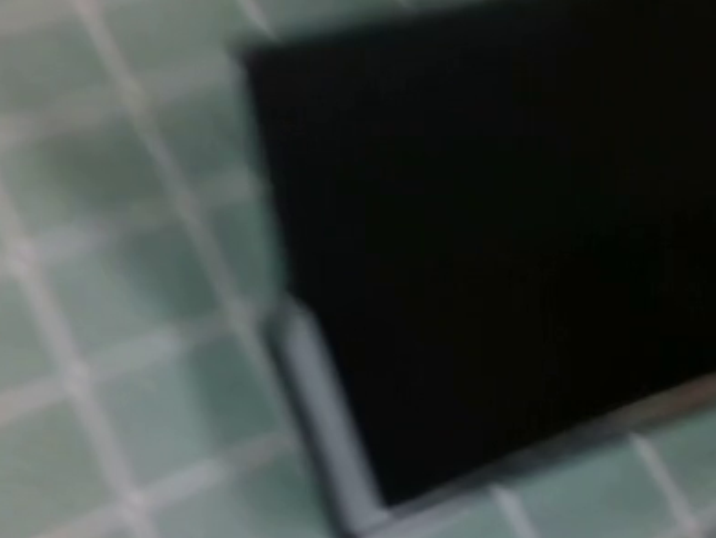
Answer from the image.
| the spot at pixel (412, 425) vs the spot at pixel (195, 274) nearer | The spot at pixel (412, 425). |
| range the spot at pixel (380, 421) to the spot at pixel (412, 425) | 0.8 centimeters. |
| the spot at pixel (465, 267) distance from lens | 29.1 centimeters. |
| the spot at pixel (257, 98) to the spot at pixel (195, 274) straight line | 6.4 centimeters. |
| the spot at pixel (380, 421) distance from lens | 27.1 centimeters. |
